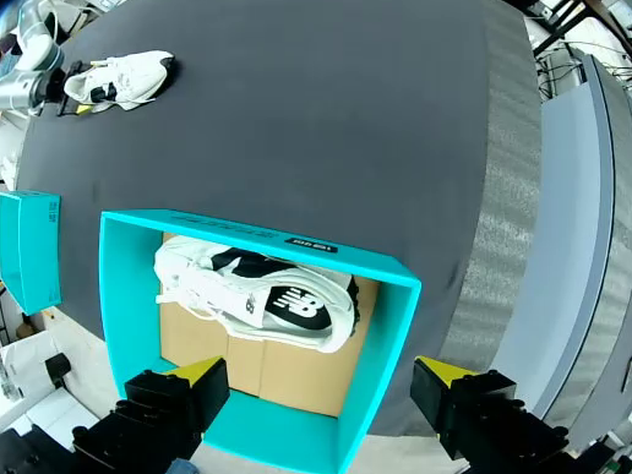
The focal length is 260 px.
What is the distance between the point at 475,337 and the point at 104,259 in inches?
22.17

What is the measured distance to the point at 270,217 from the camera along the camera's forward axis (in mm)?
361

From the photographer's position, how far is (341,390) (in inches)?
14.40

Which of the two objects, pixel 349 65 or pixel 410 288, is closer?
pixel 410 288

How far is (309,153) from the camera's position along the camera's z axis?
35.0 centimetres

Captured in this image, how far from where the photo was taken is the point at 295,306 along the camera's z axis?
0.312 m

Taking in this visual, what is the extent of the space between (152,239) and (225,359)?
0.233 meters

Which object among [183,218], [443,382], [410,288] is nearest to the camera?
[443,382]

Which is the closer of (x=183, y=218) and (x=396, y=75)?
(x=183, y=218)

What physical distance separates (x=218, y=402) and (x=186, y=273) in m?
0.226

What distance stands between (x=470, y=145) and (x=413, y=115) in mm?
98

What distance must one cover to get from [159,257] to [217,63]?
0.338 metres

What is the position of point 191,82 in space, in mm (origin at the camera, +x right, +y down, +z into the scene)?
(-218, -278, 360)

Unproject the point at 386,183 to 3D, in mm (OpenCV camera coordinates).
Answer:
(96, -75, 341)

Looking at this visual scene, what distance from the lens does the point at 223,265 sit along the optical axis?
292mm

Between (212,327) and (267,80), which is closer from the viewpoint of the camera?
(267,80)

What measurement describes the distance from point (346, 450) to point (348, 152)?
0.401 m

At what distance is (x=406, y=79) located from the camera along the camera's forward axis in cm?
32.6

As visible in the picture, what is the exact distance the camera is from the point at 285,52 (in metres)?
0.341

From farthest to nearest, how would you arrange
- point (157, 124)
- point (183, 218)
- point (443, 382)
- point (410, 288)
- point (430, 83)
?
point (157, 124) > point (430, 83) > point (183, 218) > point (410, 288) > point (443, 382)

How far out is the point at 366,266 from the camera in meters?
0.226

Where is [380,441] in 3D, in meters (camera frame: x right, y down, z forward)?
(0.133, 0.418, 0.399)

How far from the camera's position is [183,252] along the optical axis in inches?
12.21
